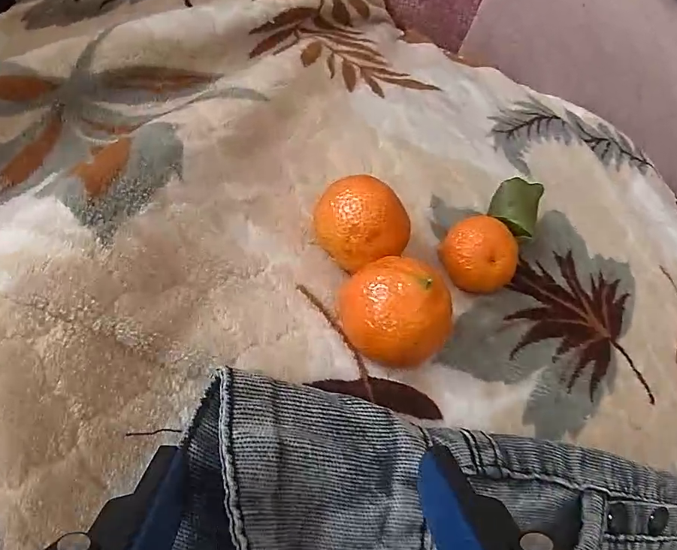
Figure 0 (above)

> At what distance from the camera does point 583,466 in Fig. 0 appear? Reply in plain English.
Point 583,466 in Fig. 0 has a depth from the camera of 152 mm.
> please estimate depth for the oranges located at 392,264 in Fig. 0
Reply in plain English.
The estimated depth of the oranges located at 392,264 in Fig. 0 from the camera is 152 mm.
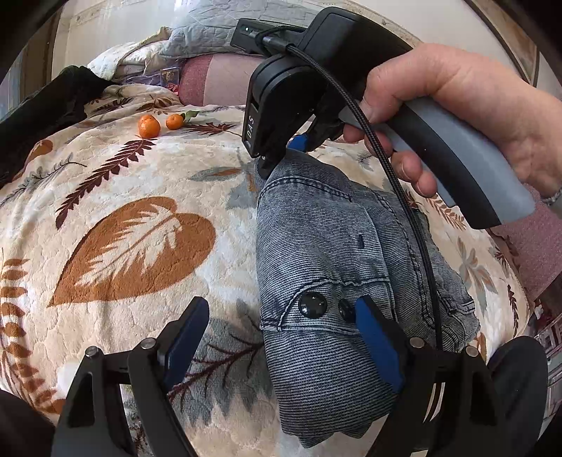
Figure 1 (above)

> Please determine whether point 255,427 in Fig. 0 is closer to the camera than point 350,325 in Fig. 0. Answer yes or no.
Yes.
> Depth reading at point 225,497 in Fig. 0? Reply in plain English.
The estimated depth of point 225,497 in Fig. 0 from the camera is 103 mm.
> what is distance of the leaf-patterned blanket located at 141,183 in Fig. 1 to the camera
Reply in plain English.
The distance between the lens and the leaf-patterned blanket located at 141,183 in Fig. 1 is 203 mm.
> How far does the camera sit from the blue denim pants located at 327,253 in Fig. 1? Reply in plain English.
Relative to the camera, the blue denim pants located at 327,253 in Fig. 1 sits at a depth of 123 mm.
